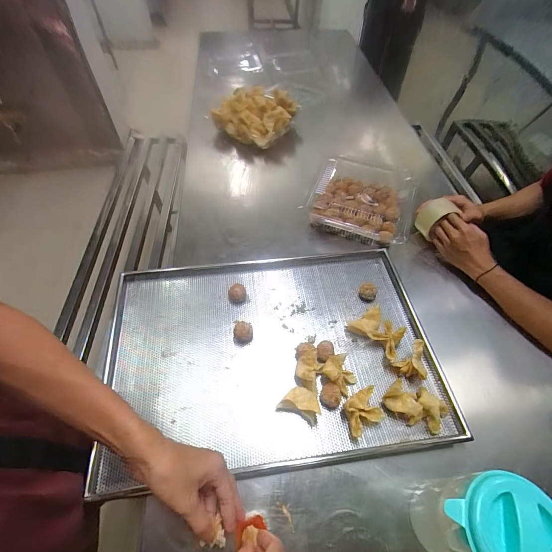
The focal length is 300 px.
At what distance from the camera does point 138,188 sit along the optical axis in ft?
5.267

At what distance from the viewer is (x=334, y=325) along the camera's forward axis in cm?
63.7

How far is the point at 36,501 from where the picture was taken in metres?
0.345

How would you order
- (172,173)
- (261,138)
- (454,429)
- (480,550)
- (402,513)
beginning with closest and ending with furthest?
(480,550) → (402,513) → (454,429) → (261,138) → (172,173)

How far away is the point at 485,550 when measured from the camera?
31.1 centimetres

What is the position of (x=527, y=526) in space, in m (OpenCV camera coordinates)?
(0.266, 0.264, 0.319)

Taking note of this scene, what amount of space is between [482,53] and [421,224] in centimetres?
191.7

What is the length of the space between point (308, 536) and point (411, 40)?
2.685 metres

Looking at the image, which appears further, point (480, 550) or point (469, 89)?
point (469, 89)

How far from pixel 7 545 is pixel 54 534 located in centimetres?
6.4

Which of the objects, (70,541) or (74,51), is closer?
(70,541)

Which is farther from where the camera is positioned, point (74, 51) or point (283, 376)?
point (74, 51)

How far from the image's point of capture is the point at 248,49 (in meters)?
1.349

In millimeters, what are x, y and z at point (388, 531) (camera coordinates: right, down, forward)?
(169, 385, 456)

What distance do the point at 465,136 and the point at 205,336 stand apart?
187.4cm

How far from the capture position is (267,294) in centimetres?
67.2

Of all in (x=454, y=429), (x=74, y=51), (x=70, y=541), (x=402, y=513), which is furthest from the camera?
(x=74, y=51)

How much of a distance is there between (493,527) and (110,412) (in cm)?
44.0

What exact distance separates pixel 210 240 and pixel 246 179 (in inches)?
9.28

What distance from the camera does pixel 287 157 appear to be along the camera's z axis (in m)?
1.091

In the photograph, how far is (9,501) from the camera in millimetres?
318

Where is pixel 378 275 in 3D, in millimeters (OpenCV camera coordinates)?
(234, -1, 690)

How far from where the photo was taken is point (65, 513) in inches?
15.21
